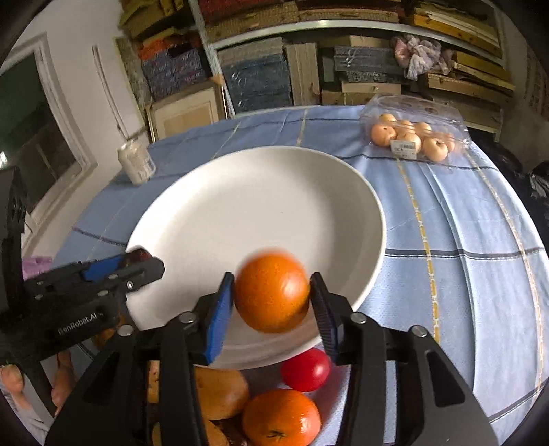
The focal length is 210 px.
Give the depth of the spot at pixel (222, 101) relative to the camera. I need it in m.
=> 1.078
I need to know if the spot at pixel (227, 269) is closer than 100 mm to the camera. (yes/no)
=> No.
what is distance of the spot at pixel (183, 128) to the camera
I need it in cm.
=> 120.7
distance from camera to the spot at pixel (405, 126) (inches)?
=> 10.4
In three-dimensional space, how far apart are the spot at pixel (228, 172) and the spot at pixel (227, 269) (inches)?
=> 5.6
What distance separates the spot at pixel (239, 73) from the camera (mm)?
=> 1012
